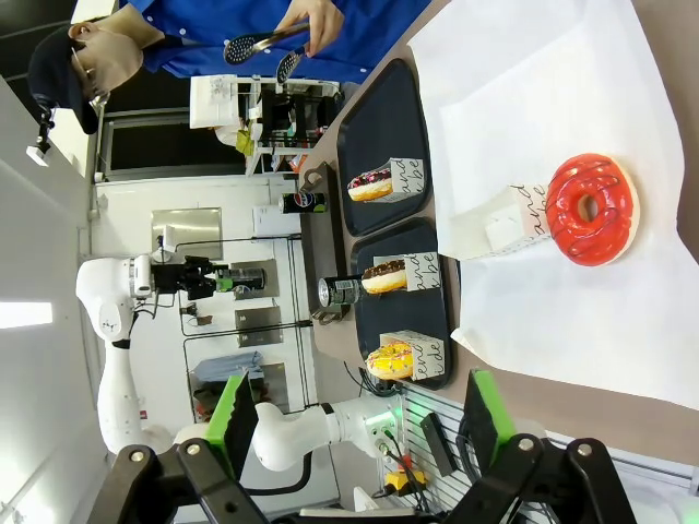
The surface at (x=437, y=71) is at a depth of 479 mm.
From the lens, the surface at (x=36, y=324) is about 2527 mm away.
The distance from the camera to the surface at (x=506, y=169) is 405 mm.
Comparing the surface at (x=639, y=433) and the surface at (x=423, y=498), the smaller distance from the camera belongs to the surface at (x=639, y=433).
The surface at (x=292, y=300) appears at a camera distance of 4838 mm.
